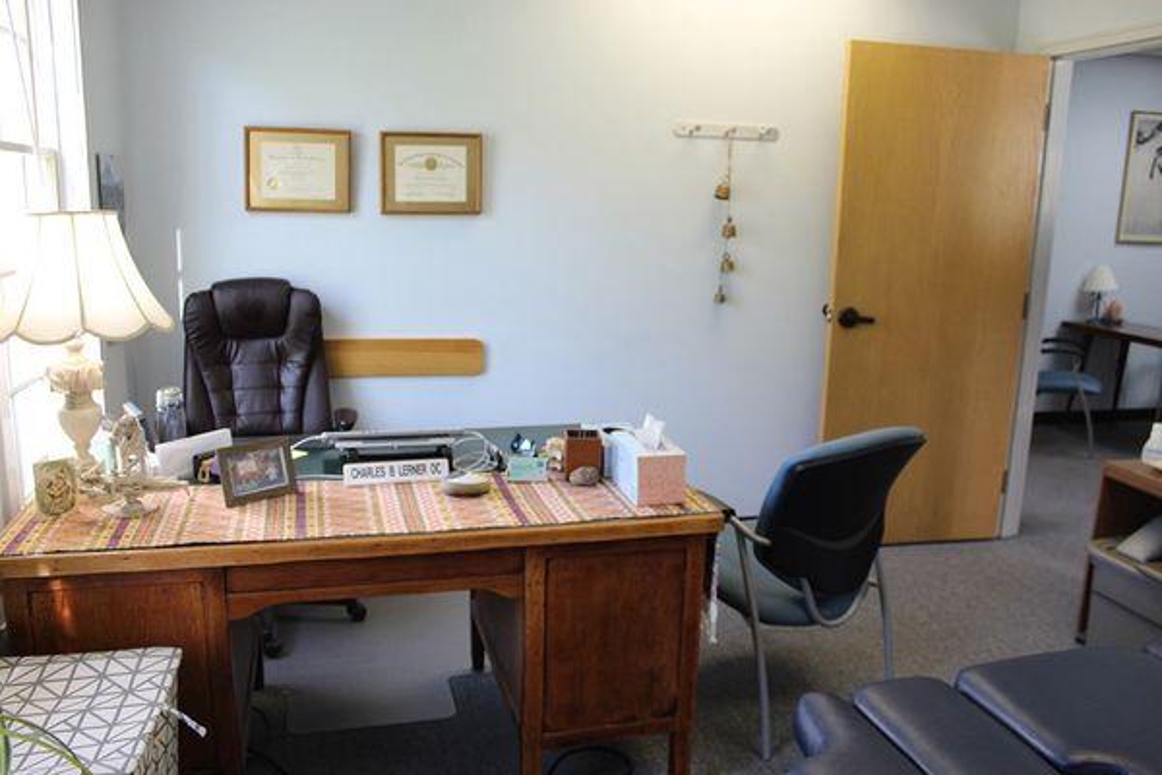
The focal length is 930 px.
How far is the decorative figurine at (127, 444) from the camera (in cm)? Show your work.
Edges: (124, 412), (134, 476)
Physical size ≈ 14.4 cm
Size in pixels = sqrt((134 - 124)^2 + (476 - 412)^2) = 65 px
Depth = focal length * physical size / size in pixels = 930 * 14.4 / 65 = 206.0 cm
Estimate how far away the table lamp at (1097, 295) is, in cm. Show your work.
Edges: (1113, 272), (1088, 317)
Physical size ≈ 32.9 cm
Size in pixels = sqrt((1113 - 1088)^2 + (317 - 272)^2) = 51 px
Depth = focal length * physical size / size in pixels = 930 * 32.9 / 51 = 599.9 cm
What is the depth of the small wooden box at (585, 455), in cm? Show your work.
Edges: (569, 428), (569, 476)
Physical size ≈ 11.5 cm
Size in pixels = 476 - 428 = 48 px
Depth = focal length * physical size / size in pixels = 930 * 11.5 / 48 = 222.8 cm
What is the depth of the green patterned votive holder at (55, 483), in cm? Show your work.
Edges: (55, 458), (55, 516)
Physical size ≈ 12.3 cm
Size in pixels = 516 - 458 = 58 px
Depth = focal length * physical size / size in pixels = 930 * 12.3 / 58 = 197.2 cm
